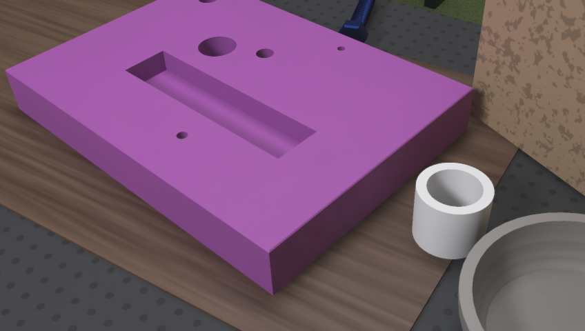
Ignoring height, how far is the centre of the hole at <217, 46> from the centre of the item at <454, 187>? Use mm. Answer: ~158 mm.
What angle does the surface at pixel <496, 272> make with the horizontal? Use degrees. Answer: ~60°.
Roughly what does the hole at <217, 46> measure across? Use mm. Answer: ~21 mm.
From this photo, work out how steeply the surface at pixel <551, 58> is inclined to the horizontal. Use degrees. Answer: ~90°.
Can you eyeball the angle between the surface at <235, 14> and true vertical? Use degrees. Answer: ~90°.
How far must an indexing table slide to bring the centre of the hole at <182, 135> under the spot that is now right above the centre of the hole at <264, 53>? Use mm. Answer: ~77 mm.
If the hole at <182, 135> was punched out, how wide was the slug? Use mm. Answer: ~5 mm.
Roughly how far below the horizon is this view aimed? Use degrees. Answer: ~40°.
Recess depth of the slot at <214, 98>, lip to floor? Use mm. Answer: ~12 mm.
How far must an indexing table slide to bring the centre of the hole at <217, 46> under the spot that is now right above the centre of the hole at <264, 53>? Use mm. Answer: ~27 mm.
